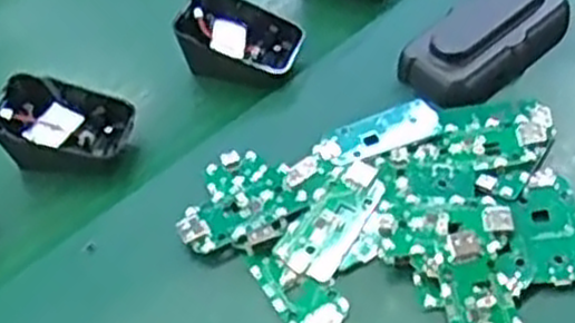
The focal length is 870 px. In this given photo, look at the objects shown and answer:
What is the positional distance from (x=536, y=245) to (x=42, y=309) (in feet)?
0.78

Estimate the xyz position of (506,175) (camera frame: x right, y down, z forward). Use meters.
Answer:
(0.110, 0.007, 0.425)

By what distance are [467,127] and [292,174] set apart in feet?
0.31

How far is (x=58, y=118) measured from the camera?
49.4cm

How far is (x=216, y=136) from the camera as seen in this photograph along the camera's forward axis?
48.9 centimetres

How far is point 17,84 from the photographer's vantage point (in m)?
0.49

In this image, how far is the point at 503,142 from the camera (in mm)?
437

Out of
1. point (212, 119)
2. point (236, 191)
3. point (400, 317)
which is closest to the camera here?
point (400, 317)

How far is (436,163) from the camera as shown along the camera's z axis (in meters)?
0.43

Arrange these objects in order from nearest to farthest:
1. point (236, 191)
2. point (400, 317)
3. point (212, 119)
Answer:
point (400, 317) < point (236, 191) < point (212, 119)

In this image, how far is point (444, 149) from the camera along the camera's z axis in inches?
17.35

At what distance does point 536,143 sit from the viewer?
42.9cm

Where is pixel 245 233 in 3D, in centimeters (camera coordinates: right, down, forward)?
(-1.9, 3.5, 42.2)

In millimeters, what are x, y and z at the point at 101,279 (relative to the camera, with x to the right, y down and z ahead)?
(-89, 57, 435)

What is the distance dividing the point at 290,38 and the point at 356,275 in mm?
168

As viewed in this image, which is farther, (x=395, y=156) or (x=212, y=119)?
(x=212, y=119)

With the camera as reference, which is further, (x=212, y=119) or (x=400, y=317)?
(x=212, y=119)

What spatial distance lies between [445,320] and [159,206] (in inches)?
6.25

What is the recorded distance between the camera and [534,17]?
480 mm

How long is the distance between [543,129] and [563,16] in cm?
9.2

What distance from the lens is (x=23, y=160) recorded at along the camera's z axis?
18.93 inches

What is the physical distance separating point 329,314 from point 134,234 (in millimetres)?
112
